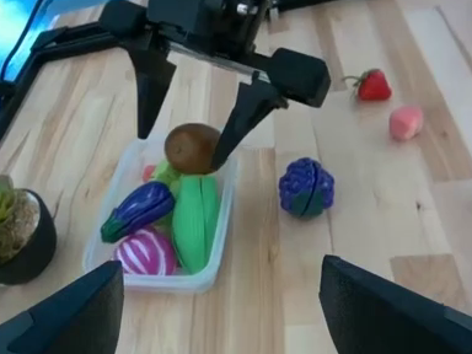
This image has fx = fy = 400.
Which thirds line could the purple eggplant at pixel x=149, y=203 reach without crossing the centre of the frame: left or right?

Left.

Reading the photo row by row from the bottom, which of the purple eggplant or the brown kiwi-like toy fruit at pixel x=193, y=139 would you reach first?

The purple eggplant.

